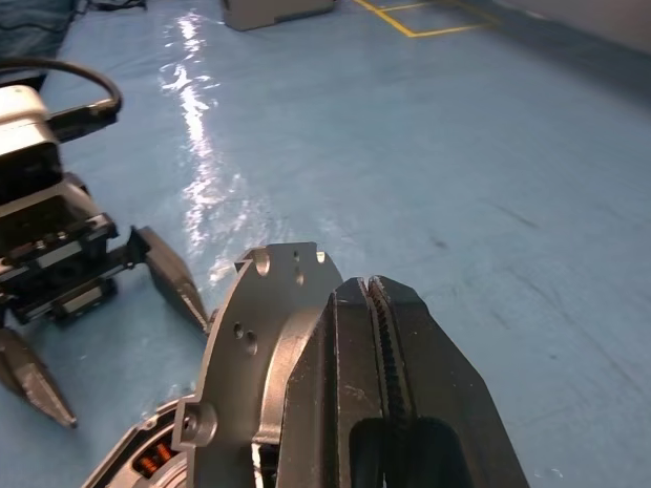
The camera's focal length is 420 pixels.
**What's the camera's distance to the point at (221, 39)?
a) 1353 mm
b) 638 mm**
b

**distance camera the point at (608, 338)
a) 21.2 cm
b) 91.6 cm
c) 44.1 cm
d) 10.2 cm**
a

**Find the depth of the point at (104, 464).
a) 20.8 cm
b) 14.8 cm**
b

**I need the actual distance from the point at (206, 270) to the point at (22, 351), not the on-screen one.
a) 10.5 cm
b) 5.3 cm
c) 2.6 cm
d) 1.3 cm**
a

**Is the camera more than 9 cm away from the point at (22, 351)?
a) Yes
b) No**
a

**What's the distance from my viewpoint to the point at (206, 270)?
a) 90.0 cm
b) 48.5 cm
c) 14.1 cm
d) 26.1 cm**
d

